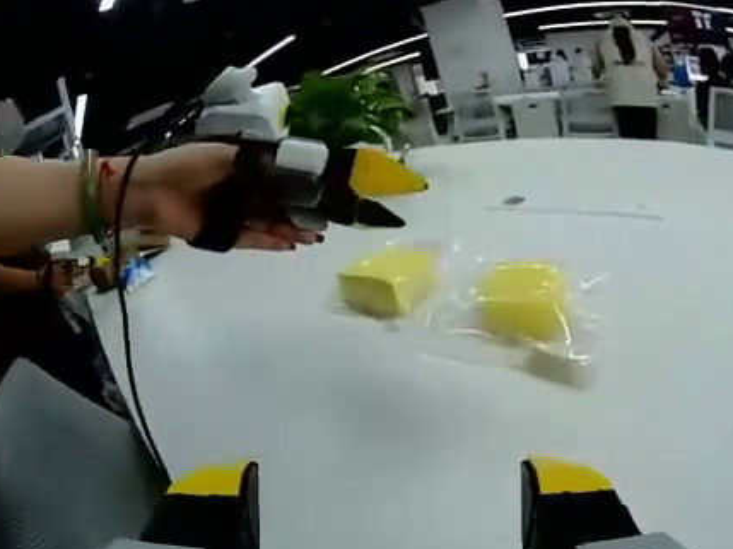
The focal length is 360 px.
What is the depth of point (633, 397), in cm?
20.4
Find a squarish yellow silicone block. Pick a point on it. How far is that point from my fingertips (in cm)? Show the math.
Where the fingertips would meet: at (418, 455), depth ≈ 12.8 cm
Squarish yellow silicone block: at (388, 283), depth ≈ 35.8 cm
Ahead = object depth − fingertip depth = 35.8 − 12.8 = 23.0 cm
Right of the fingertips ≈ -1.1 cm
Down from the fingertips ≈ -8.0 cm
Straight-line distance = √(ahead² + right² + down²) = √(23.0² + (-1.1)² + (-8.0)²) = 24.4 cm
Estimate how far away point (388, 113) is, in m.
0.79
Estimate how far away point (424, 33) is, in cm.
439.0
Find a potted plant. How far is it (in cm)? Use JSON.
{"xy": [349, 108], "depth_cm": 72.1}
